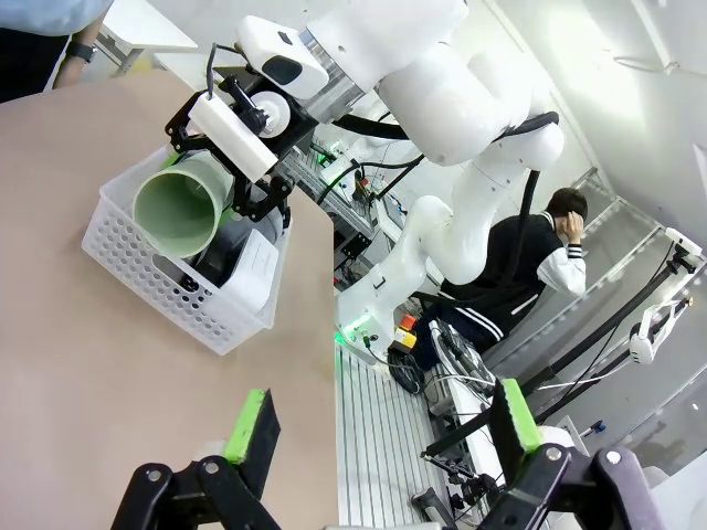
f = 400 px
point <210, 314>/point <563, 342> farther from lens ... point <563, 342>
true distance point <405, 324> to point <210, 314> ... 85.1 cm
depth separation point <87, 358> to point <405, 324> ... 87.1 cm
estimated depth of point <393, 343> ... 113.9 cm
